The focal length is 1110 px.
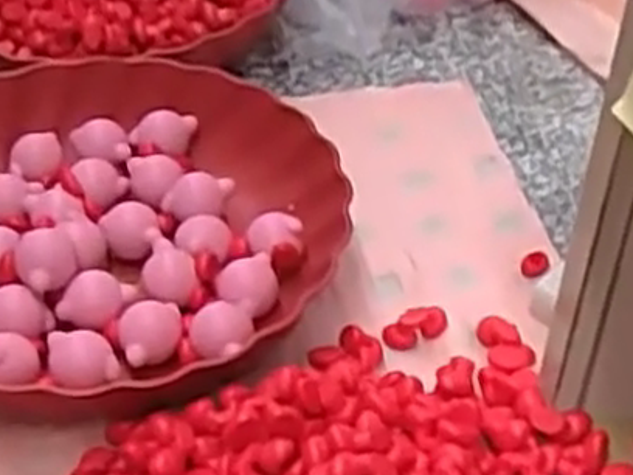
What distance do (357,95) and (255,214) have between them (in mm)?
149

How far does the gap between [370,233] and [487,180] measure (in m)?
0.072

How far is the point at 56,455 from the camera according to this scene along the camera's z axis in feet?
1.568

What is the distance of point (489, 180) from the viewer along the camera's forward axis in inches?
24.49

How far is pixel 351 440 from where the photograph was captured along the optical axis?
0.418m

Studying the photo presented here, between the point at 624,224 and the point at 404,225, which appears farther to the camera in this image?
the point at 404,225

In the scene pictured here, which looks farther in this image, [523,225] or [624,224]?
[523,225]

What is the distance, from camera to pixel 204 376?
1.508 feet

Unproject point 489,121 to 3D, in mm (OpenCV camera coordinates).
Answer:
(101, -67, 669)

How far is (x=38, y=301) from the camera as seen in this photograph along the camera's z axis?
1.688ft

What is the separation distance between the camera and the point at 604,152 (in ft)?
1.238

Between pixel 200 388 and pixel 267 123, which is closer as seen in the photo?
pixel 200 388

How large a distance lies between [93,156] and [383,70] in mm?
203

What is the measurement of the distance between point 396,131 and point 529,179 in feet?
0.283

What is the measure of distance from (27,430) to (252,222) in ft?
0.503

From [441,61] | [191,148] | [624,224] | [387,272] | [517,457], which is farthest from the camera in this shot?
[441,61]

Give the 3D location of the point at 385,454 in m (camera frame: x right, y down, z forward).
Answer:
(0.026, 0.083, 0.423)

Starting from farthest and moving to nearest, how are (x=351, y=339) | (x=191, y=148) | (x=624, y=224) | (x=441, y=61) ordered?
1. (x=441, y=61)
2. (x=191, y=148)
3. (x=351, y=339)
4. (x=624, y=224)

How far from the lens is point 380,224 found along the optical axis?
0.612m

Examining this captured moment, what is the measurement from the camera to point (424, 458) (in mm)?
437

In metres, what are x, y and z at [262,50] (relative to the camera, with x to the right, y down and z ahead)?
(-0.035, -0.120, 0.726)

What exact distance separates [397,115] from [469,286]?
158 millimetres

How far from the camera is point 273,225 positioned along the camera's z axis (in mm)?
557
